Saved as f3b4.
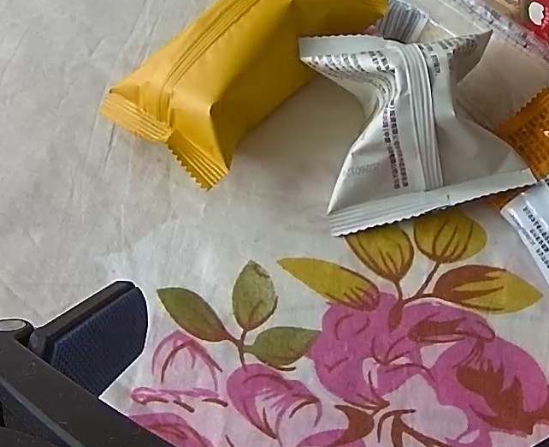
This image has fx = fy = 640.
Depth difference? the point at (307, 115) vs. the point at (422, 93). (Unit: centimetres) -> 5.9
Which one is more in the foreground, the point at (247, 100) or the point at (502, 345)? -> point at (502, 345)
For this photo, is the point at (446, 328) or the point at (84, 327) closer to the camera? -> point at (84, 327)
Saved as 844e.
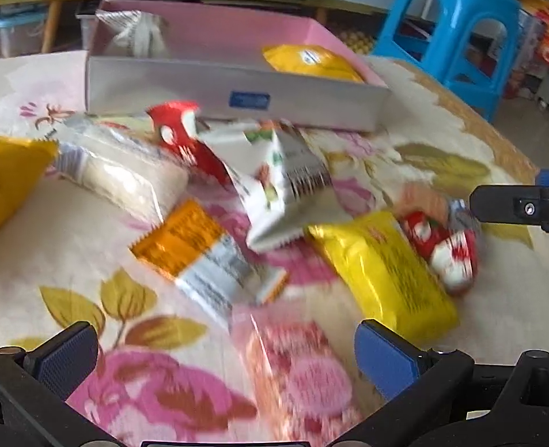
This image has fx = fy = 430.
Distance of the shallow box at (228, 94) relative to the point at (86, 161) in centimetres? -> 12.2
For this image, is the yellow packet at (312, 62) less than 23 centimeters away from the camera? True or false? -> false
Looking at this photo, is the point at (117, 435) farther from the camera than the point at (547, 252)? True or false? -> false
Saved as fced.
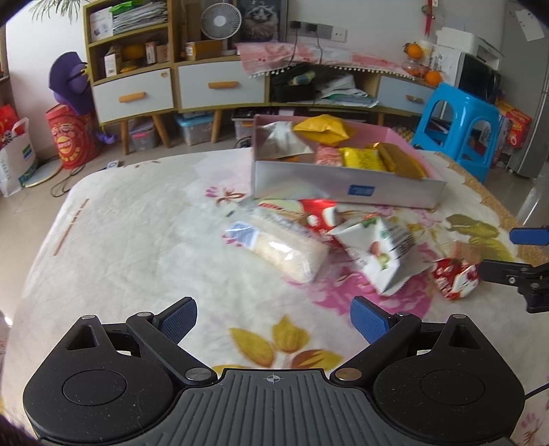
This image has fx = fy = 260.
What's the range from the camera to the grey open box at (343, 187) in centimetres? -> 27.8
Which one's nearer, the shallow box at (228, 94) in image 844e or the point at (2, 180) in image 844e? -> point at (2, 180) in image 844e
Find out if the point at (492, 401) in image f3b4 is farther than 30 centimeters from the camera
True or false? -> false
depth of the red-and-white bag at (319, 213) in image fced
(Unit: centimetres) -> 22.0
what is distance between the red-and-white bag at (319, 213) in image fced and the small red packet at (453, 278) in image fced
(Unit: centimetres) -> 14.3
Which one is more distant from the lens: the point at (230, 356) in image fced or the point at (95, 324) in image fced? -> point at (230, 356) in image fced
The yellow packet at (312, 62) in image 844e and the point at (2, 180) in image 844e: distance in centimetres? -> 27.9
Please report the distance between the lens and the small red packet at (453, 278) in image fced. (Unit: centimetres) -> 19.5
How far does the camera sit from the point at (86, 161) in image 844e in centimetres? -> 24.4
